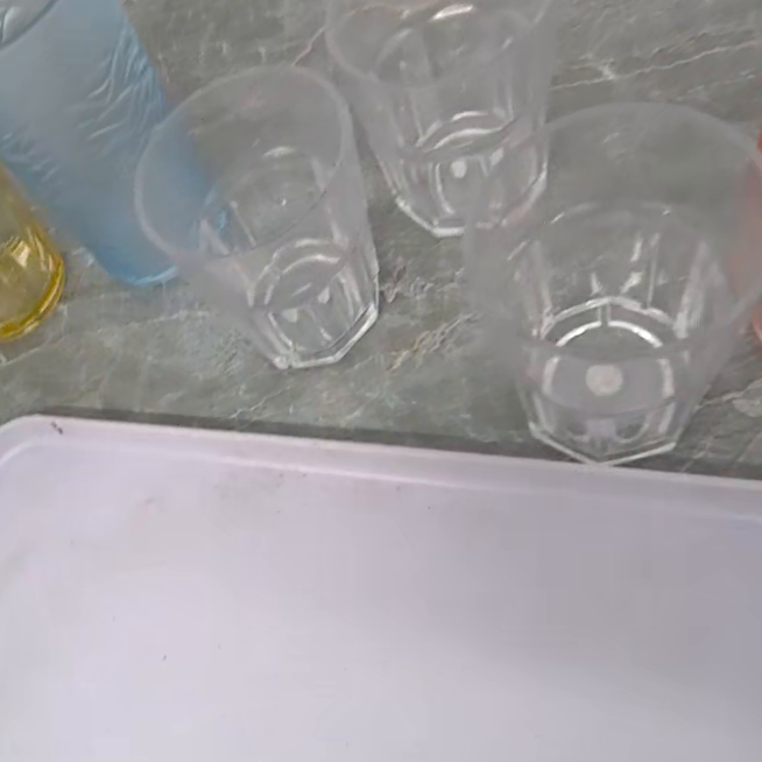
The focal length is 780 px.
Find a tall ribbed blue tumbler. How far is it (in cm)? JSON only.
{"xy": [16, 34], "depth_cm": 26.9}
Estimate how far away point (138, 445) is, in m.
0.352
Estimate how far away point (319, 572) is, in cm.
30.1
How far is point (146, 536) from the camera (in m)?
0.333
